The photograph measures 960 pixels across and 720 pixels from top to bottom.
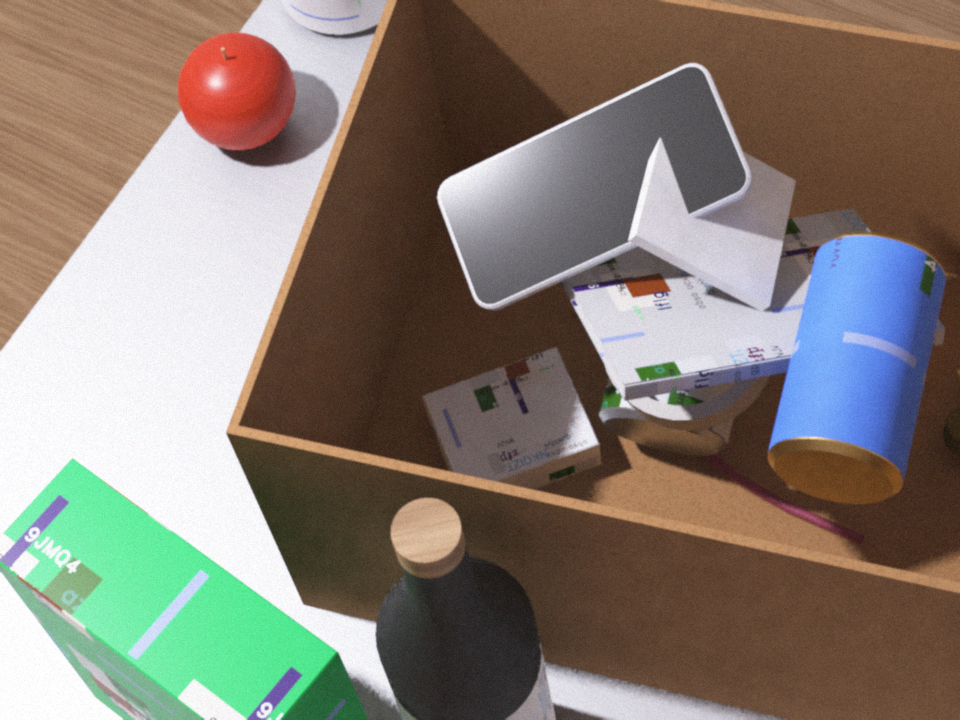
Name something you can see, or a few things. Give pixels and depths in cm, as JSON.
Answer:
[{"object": "phone", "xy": [589, 186], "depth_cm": 111.0}, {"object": "tile", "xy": [720, 236], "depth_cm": 109.4}]

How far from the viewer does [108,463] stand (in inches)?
50.05

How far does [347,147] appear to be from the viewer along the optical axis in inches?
43.53

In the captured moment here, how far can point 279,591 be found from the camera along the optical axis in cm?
122.0

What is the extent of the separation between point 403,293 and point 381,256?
0.219ft

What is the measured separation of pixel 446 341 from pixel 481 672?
351 millimetres

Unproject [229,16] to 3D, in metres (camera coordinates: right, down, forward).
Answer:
(-0.304, -0.417, 2.577)

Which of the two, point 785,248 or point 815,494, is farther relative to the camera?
point 785,248

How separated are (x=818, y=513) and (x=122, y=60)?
1.55m

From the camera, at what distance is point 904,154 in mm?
1181

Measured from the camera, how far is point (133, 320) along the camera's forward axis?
1318 mm

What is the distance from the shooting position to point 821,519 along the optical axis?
1.20m

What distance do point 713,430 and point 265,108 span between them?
0.36 m

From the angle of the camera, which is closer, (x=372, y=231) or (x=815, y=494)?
(x=815, y=494)

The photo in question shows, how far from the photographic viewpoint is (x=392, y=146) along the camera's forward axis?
118.7cm

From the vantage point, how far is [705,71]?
109.9 cm

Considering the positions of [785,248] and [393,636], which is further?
[785,248]

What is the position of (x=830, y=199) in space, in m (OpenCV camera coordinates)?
(0.205, -0.094, 1.240)
